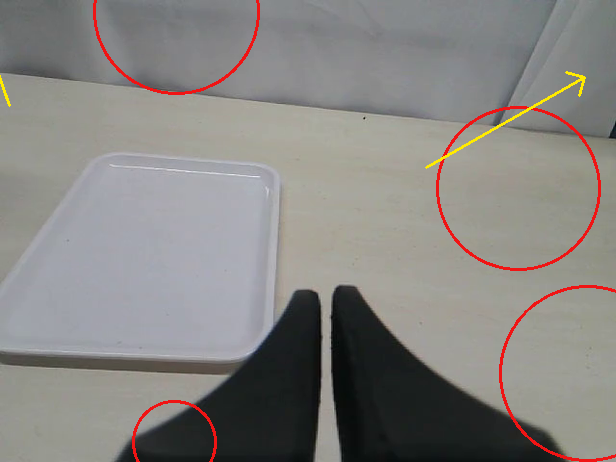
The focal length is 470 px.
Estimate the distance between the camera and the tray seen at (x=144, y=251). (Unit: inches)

16.4

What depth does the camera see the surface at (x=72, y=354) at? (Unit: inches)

12.6

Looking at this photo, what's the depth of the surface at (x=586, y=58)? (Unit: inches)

26.4

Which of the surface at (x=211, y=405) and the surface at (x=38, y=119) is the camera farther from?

surface at (x=38, y=119)

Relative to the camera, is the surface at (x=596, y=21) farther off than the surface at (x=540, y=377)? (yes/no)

Yes

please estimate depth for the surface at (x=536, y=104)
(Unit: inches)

28.1

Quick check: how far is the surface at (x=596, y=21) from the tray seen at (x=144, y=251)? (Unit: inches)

25.3

